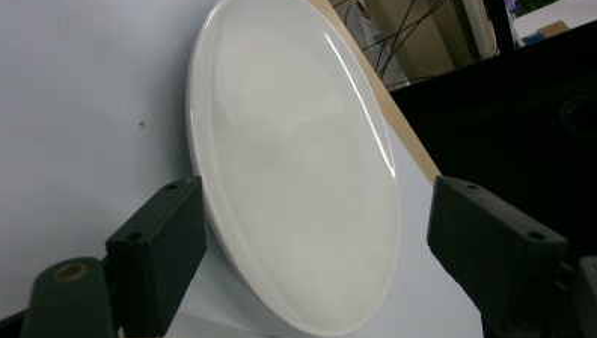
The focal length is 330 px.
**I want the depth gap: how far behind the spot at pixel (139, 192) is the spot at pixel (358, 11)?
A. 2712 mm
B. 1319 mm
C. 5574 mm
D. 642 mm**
B.

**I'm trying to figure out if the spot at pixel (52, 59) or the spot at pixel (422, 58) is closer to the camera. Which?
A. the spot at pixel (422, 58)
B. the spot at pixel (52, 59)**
B.

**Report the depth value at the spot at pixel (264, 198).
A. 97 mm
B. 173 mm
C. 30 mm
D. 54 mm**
B.

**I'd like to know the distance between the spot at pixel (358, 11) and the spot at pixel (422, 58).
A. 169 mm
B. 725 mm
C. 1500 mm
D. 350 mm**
D.

